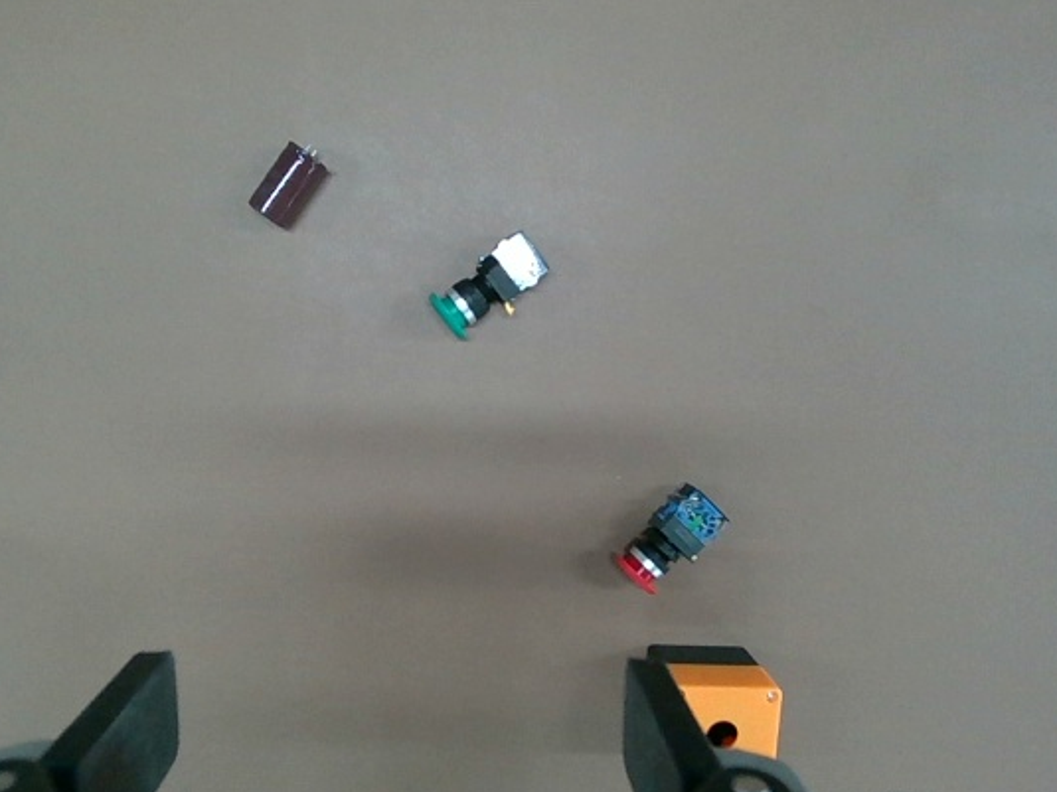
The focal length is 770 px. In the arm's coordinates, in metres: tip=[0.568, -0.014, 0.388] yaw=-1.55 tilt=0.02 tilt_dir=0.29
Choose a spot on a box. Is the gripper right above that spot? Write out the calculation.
Box: at (718, 694)
Going straight down, the gripper lands at: (440, 425)
Gap right in the picture: about 0.186 m
Gap up in the picture: about -0.178 m
Picture right, in the arm's axes = (cos(yaw), sin(yaw)) = (cos(-1.55), sin(-1.55)) = (0.021, -1.000)
Picture up, in the arm's axes = (-sin(yaw), cos(yaw)) = (1.000, 0.021)
Move = gap right * picture right + gap up * picture up = 0.186 * (0.021, -1.000) + (-0.178) * (1.000, 0.021) = (-0.174, -0.190) m
New position = tip + move = (0.568, -0.014) + (-0.174, -0.190) = (0.394, -0.204) m
Length of the move = sqrt((-0.174)^2 + (-0.190)^2) = 0.258 m
Lined up (within 0.02 m)? 0.258 >= 0.02, so no
